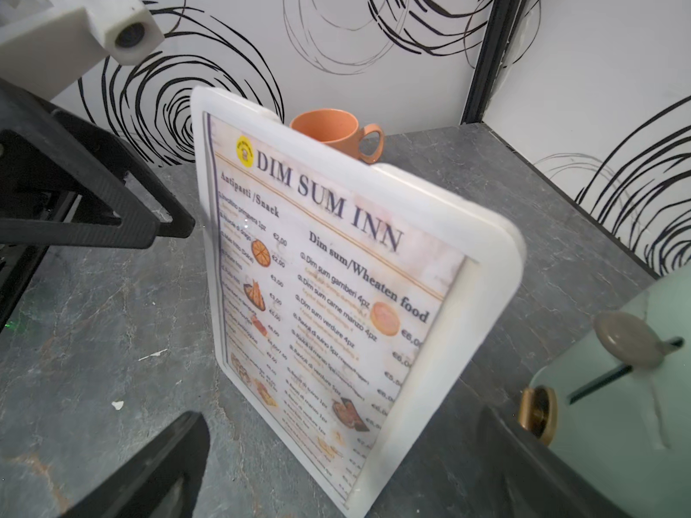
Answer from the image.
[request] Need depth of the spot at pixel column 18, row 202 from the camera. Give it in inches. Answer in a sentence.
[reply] The camera sees the spot at pixel column 18, row 202 at a depth of 5.0 inches.
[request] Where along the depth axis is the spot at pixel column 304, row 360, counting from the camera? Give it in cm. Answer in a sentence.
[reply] Along the camera's viewing axis, the spot at pixel column 304, row 360 is 16.5 centimetres out.
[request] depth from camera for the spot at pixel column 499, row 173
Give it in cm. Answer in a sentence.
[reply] The distance between the lens and the spot at pixel column 499, row 173 is 46.9 centimetres.
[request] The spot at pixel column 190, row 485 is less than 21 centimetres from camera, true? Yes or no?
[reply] yes
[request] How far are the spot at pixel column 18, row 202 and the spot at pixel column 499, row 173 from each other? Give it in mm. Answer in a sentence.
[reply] distance from the spot at pixel column 18, row 202 to the spot at pixel column 499, row 173 is roughly 531 millimetres
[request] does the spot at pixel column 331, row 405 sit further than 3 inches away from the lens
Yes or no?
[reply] yes
